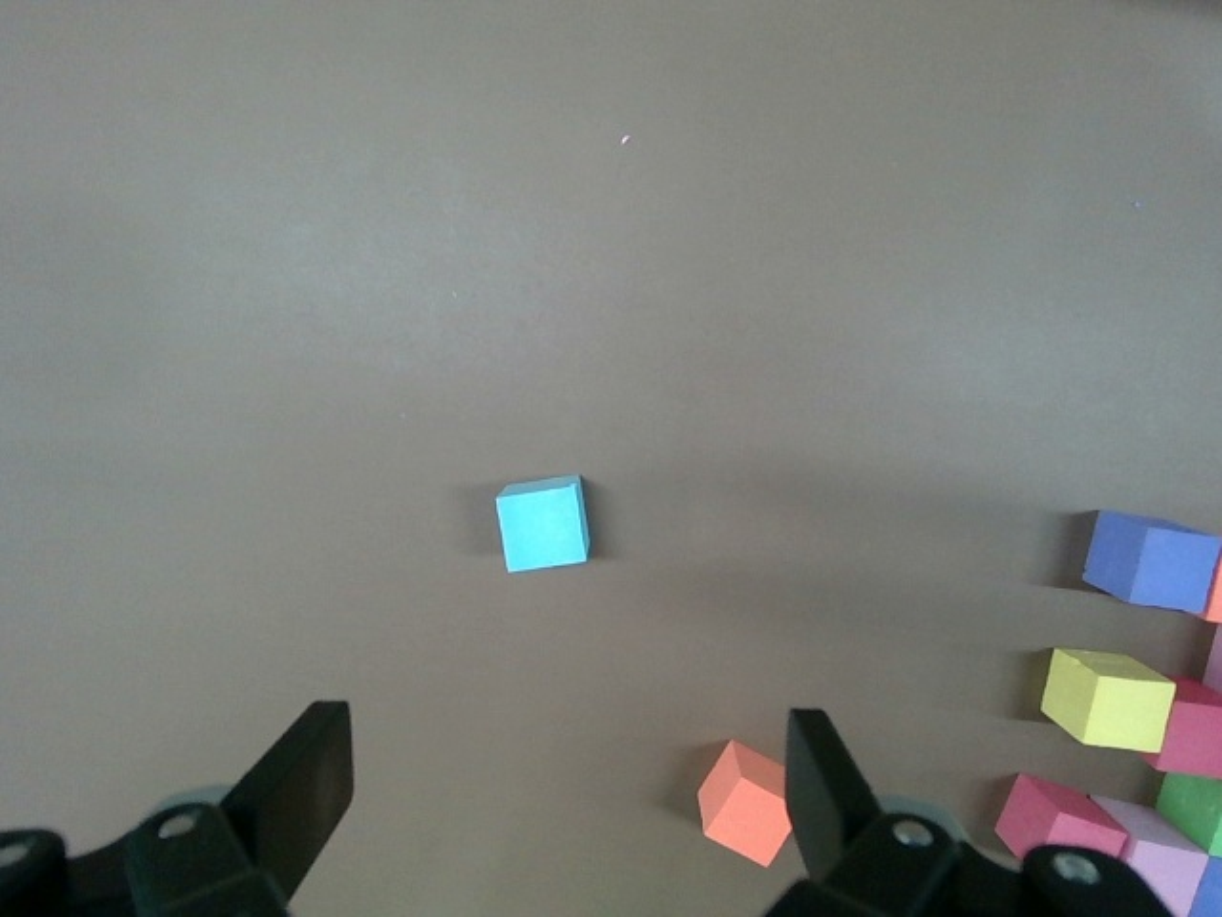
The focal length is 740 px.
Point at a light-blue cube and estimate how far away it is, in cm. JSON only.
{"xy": [545, 533], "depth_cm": 56.4}
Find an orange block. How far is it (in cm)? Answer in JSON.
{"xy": [745, 816], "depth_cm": 59.1}
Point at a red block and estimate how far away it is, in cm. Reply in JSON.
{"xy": [1194, 726], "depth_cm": 58.1}
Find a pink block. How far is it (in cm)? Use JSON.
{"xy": [1045, 812], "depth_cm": 60.7}
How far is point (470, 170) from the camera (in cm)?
58.3
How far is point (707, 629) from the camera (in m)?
0.634
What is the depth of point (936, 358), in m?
0.599
